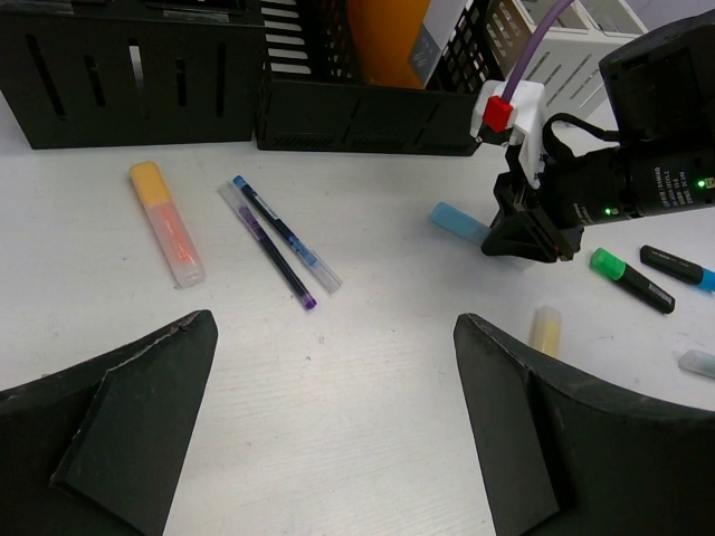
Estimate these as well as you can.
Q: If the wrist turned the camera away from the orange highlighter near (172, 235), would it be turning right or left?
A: right
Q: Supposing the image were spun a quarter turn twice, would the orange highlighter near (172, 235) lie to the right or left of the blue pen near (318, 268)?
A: right
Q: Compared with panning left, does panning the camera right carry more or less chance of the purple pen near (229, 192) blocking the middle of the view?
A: less
